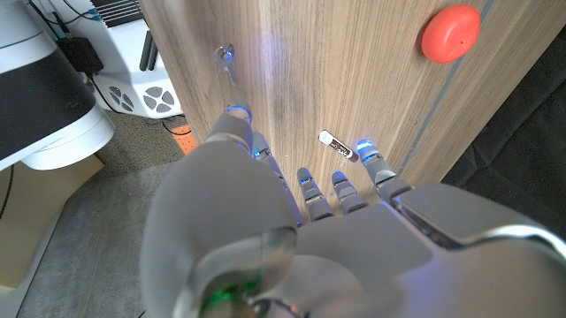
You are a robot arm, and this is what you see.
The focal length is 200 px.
The small silver key near <226, 60> sits 222mm from the camera.
As the crow flies, the ball near <449, 32> to the surface at <143, 125> is 1345mm.
A straight line from the surface at <410, 143> to the small silver key near <226, 60> would be 458mm long.
From the camera's viewpoint, the farther of the surface at <281, 136> and the surface at <410, 143> is the surface at <410, 143>.
The camera sees the surface at <57, 35> at a depth of 588mm.
Between the surface at <187, 87> and the surface at <281, 136>, the distance is 150mm.
